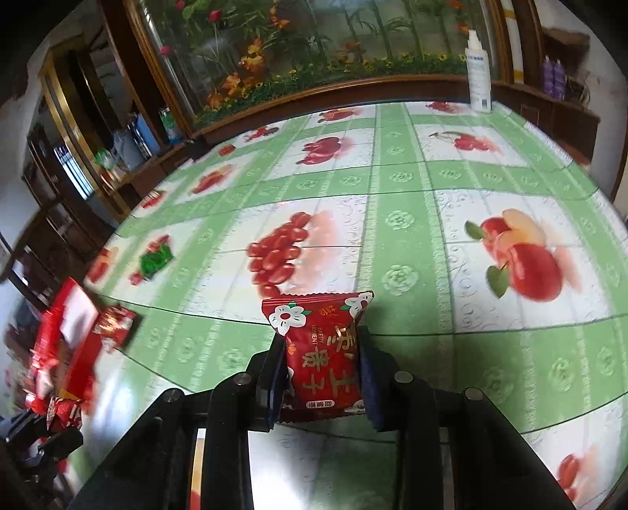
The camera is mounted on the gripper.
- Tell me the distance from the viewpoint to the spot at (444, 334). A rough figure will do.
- 11 cm
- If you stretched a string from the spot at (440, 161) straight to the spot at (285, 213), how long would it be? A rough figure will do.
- 18 cm
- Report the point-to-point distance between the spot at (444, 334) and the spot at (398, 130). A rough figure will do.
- 31 cm
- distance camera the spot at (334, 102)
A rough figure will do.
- 93 cm
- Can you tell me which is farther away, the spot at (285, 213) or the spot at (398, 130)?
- The spot at (398, 130)
